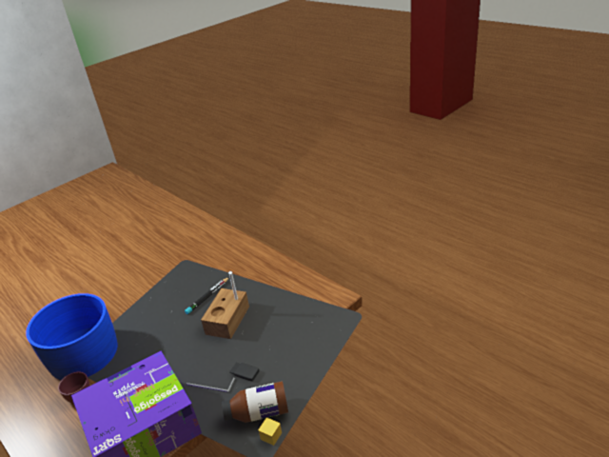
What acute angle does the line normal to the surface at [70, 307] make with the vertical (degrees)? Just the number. 89
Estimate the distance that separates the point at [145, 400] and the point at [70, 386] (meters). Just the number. 0.209
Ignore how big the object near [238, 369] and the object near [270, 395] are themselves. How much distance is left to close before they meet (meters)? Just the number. 0.044
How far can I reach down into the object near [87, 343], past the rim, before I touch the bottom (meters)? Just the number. 0.084
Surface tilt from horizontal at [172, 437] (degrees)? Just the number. 90
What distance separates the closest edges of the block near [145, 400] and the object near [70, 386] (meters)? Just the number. 0.045
